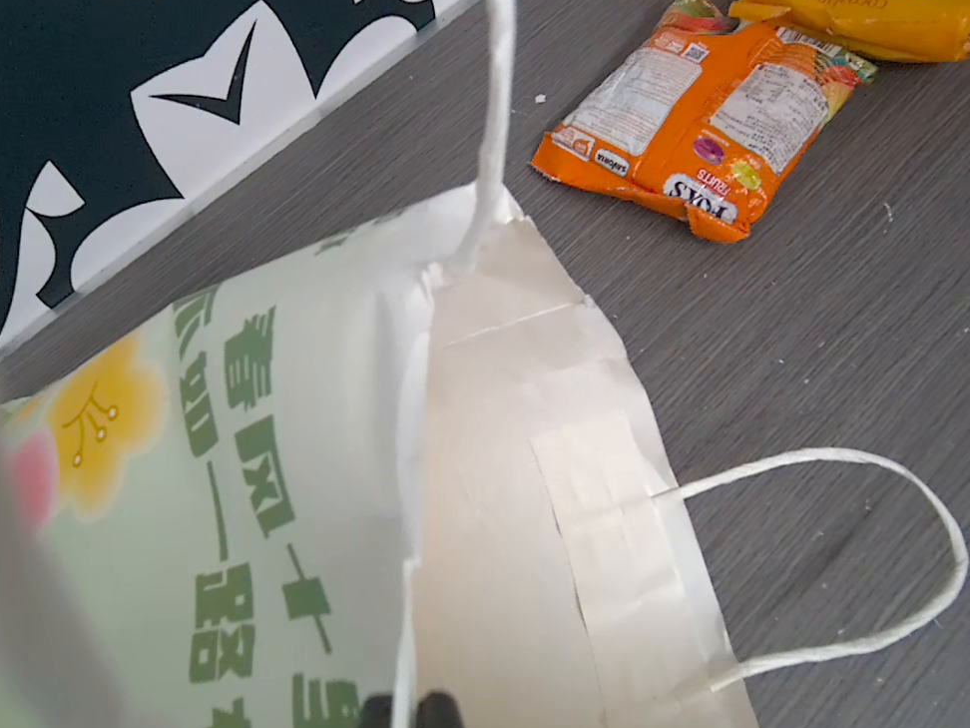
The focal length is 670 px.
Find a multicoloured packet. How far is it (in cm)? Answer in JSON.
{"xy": [689, 138], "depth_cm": 36.8}
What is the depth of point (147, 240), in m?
0.487
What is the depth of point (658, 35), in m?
0.409
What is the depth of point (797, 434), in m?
0.316
